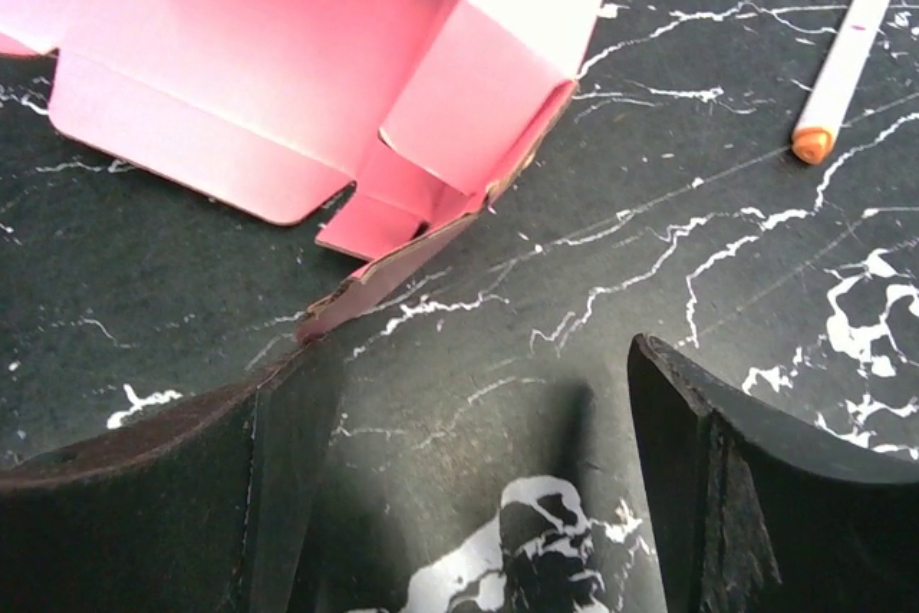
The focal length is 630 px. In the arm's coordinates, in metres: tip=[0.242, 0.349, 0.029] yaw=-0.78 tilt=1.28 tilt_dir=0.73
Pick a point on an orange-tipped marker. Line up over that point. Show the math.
Orange-tipped marker: at (814, 135)
Spot straight below the gripper: (472, 364)
Offset right in the image ~ 0.110 m
Offset up in the image ~ 0.078 m
Image right, in the arm's axes = (cos(yaw), sin(yaw)) = (cos(-0.78), sin(-0.78)) = (0.711, -0.703)
Image up, in the arm's axes = (-sin(yaw), cos(yaw)) = (0.703, 0.711)
Move = offset right * image right + offset up * image up = 0.110 * (0.711, -0.703) + 0.078 * (0.703, 0.711) = (0.133, -0.022) m
Goal = tip + move = (0.242, 0.349) + (0.133, -0.022) = (0.375, 0.327) m
Length of the move = sqrt(0.133**2 + (-0.022)**2) = 0.135 m
Lined up before moving (within 0.02 m)? 0.135 >= 0.02, so no
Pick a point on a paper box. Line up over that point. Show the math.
Paper box: at (299, 59)
Spot straight below the gripper: (472, 364)
Offset right in the image ~ -0.053 m
Offset up in the image ~ 0.084 m
Image right, in the arm's axes = (cos(yaw), sin(yaw)) = (cos(-0.78), sin(-0.78)) = (0.711, -0.703)
Image up, in the arm's axes = (-sin(yaw), cos(yaw)) = (0.703, 0.711)
Move = offset right * image right + offset up * image up = -0.053 * (0.711, -0.703) + 0.084 * (0.703, 0.711) = (0.021, 0.097) m
Goal = tip + move = (0.242, 0.349) + (0.021, 0.097) = (0.263, 0.446) m
Length of the move = sqrt(0.021**2 + 0.097**2) = 0.099 m
Lined up before moving (within 0.02 m)? 0.099 >= 0.02, so no
